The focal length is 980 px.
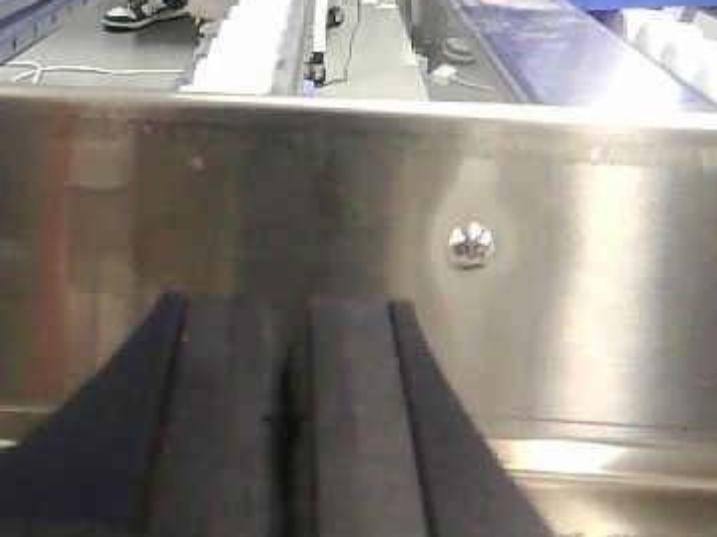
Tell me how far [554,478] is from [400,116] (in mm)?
83

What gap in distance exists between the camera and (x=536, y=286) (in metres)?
0.20

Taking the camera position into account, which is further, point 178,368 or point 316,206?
point 316,206

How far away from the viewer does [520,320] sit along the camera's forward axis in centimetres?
20.1

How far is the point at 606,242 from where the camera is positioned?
0.641 feet

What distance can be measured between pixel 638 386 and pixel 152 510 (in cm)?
14.7

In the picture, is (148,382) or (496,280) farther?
(496,280)

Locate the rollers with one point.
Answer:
[250, 40]

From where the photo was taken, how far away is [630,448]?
209 millimetres

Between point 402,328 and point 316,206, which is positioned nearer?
point 402,328

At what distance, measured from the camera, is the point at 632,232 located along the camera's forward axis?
195 millimetres

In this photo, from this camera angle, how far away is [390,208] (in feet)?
0.63

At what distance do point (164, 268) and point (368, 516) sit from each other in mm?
120

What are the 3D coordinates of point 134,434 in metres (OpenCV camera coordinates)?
(-0.019, 0.014, 0.084)

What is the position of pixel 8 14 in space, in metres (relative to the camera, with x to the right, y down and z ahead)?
(-0.174, -0.125, 0.468)

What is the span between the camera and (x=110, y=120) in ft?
0.60

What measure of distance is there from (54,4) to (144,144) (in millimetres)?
390

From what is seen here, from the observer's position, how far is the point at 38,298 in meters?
0.19
